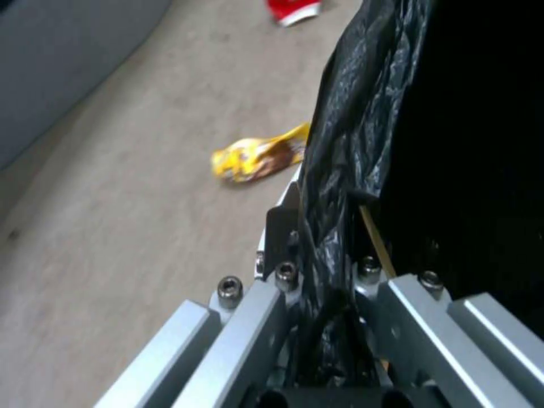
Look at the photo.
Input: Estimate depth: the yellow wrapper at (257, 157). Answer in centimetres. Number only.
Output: 48.6
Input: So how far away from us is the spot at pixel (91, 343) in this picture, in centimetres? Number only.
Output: 41.5
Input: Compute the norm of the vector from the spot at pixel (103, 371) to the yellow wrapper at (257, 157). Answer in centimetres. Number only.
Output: 34.3
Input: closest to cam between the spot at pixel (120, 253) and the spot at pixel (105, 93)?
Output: spot at pixel (120, 253)
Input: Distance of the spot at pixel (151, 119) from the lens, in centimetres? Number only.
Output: 58.0
